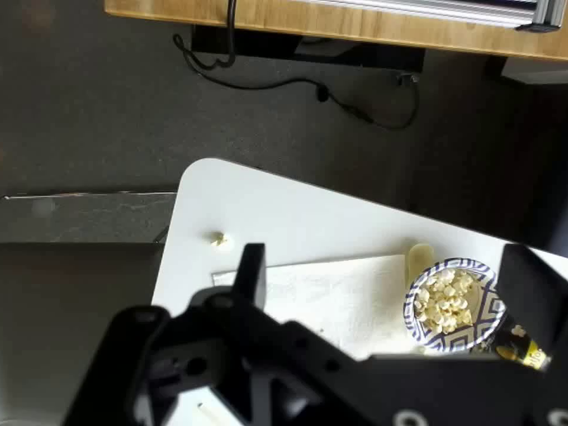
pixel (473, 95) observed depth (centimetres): 138.8
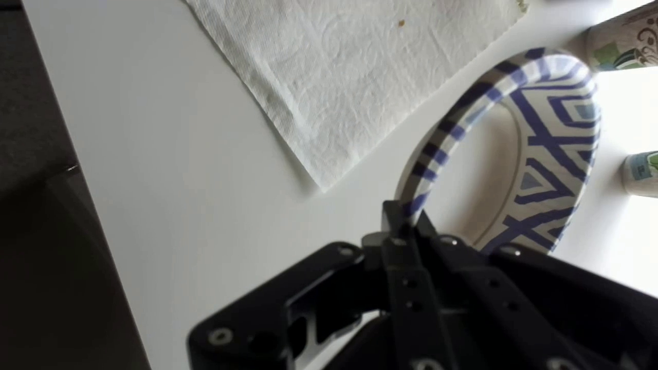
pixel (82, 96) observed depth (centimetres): 21.6
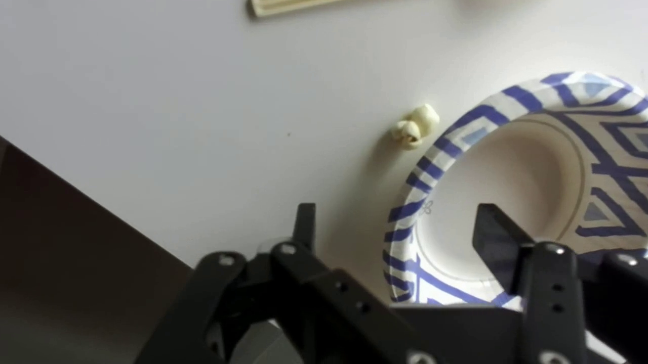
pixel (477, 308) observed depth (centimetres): 9.6
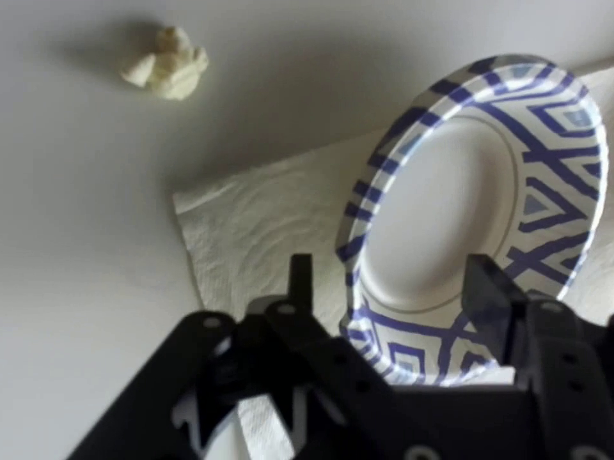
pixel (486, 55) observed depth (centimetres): 20.9
